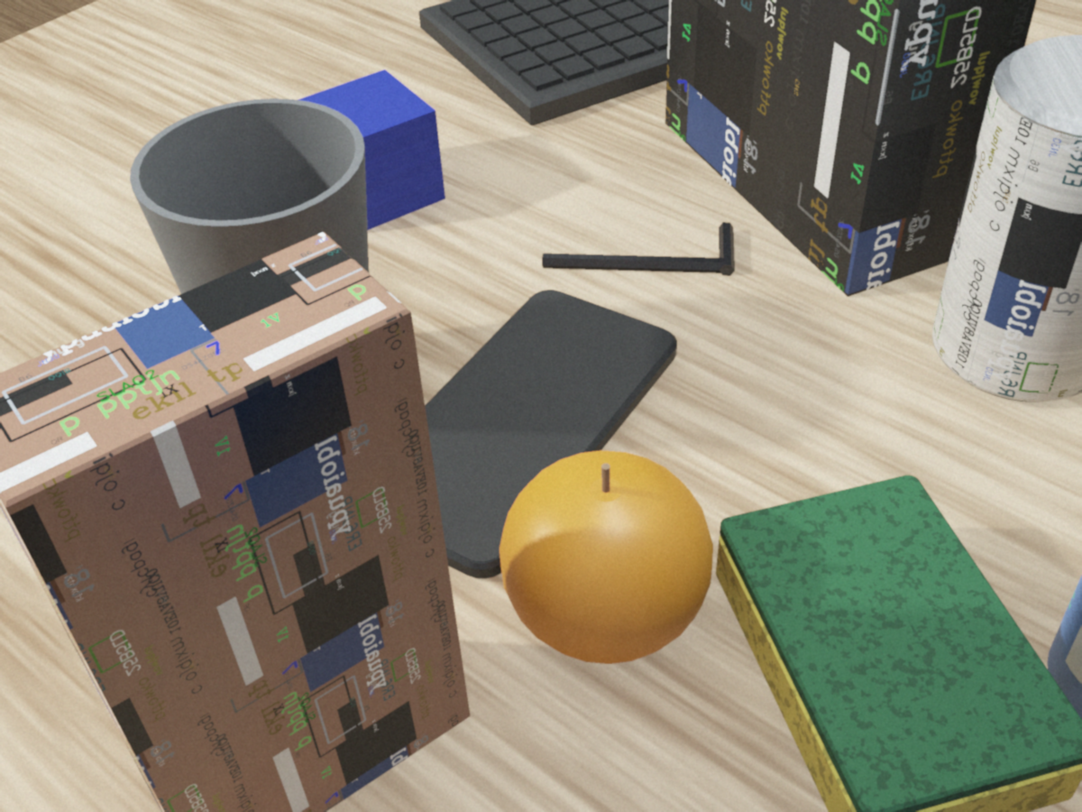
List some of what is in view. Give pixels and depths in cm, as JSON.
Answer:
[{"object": "box", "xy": [245, 532], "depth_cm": 26.8}]

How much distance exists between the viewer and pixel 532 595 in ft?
1.171

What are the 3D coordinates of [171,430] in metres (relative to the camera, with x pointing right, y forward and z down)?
(-0.073, 0.239, 0.005)

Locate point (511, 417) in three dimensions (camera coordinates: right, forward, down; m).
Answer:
(-0.011, 0.458, 0.004)

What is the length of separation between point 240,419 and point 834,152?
1.043 ft

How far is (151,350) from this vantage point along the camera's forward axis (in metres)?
0.255

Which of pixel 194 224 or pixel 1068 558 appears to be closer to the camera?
pixel 194 224

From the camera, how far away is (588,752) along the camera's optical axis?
1.196ft

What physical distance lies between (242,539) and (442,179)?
33.3 centimetres

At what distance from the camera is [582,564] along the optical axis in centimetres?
34.8

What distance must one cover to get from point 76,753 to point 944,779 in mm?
256

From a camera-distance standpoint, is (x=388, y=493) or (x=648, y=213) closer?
(x=388, y=493)

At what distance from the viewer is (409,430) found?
0.283 m

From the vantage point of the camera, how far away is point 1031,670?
346mm

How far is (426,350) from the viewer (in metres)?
0.500

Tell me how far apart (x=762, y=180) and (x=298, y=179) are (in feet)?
0.704

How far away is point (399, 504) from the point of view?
0.970 ft

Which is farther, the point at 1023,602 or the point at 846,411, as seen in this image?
the point at 846,411
